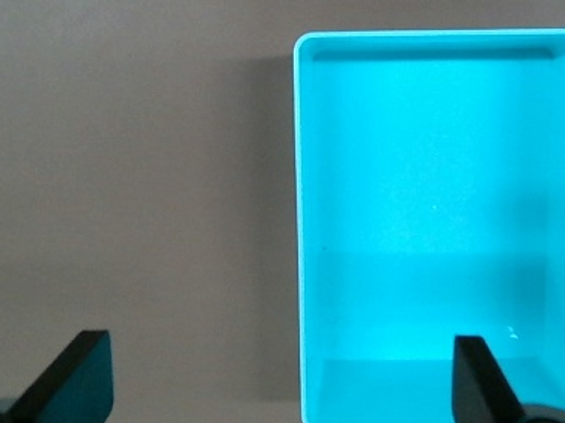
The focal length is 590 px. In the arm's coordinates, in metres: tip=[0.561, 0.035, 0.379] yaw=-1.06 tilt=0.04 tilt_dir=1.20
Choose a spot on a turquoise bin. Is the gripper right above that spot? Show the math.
Turquoise bin: at (454, 151)
Where the gripper would land: (321, 164)
Offset right in the picture ≈ 0.124 m
Offset up in the picture ≈ 0.010 m
Picture right, in the arm's axes = (cos(yaw), sin(yaw)) = (cos(-1.06), sin(-1.06)) = (0.489, -0.872)
Picture up, in the arm's axes = (-sin(yaw), cos(yaw)) = (0.872, 0.489)
Move = offset right × picture right + offset up × picture up = 0.124 × (0.489, -0.872) + 0.010 × (0.872, 0.489) = (0.069, -0.103) m
New position = tip + move = (0.561, 0.035) + (0.069, -0.103) = (0.630, -0.068) m
Distance to move = √(0.069² + (-0.103)²) = 0.124 m
Lined up (within 0.02 m)? 0.124 ≥ 0.02, so no
